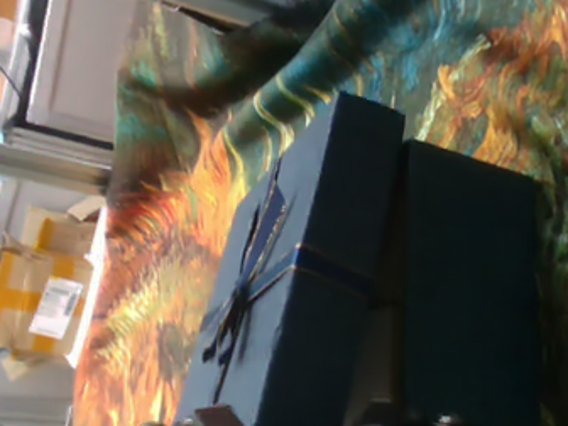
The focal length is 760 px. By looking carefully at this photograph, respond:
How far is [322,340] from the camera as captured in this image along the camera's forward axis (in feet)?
0.894

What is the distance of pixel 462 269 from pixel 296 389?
0.307 ft

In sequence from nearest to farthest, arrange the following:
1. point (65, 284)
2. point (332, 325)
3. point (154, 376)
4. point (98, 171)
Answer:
point (332, 325), point (154, 376), point (98, 171), point (65, 284)

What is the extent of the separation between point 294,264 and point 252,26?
27.3 cm

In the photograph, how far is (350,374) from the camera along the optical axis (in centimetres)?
27.2

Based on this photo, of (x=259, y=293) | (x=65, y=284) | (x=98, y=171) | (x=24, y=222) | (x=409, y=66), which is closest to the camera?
(x=259, y=293)

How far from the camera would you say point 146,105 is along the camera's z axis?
69.7 cm

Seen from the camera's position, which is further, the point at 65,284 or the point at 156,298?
the point at 65,284

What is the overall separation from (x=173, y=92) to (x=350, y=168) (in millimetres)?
395

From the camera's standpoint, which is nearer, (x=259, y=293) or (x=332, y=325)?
(x=332, y=325)

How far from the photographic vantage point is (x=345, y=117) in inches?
11.90

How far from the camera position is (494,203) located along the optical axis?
32.4 centimetres

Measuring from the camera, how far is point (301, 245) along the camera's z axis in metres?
0.281

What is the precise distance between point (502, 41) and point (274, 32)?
0.181 m

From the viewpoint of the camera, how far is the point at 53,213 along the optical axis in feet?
6.342

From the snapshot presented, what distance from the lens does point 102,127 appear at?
1.919 m

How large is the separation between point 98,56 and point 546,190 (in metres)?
1.699

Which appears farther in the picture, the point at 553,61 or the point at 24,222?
the point at 24,222

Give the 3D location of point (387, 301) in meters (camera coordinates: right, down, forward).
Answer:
(0.040, 0.034, 0.294)

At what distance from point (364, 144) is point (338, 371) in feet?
0.296

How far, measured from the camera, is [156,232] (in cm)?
74.9

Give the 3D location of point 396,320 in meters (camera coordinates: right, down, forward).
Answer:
(0.043, 0.041, 0.292)

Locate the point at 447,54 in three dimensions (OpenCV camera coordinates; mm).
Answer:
(87, -84, 403)
